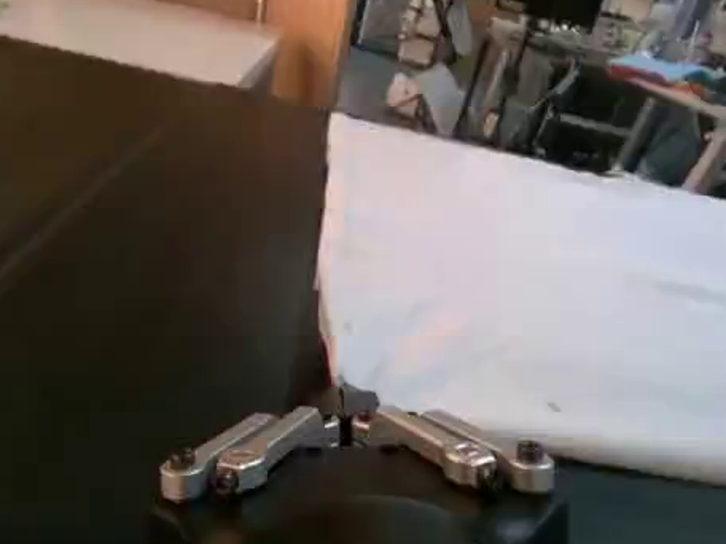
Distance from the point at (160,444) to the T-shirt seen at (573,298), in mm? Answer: 300 mm
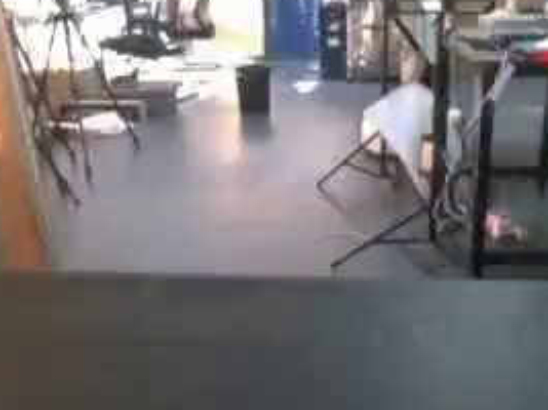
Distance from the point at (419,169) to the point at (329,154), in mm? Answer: 992 mm
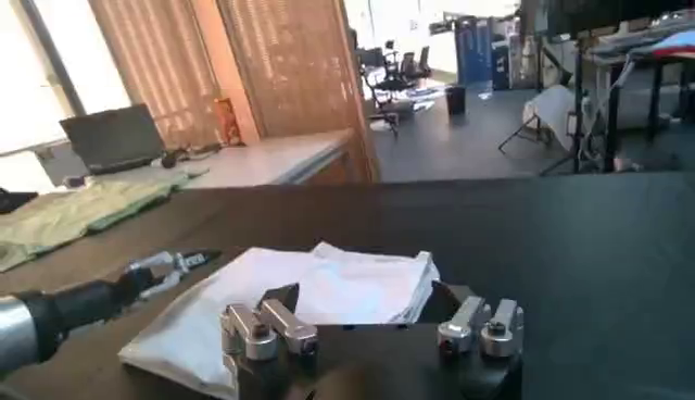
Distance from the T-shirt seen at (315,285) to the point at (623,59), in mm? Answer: 2246 mm
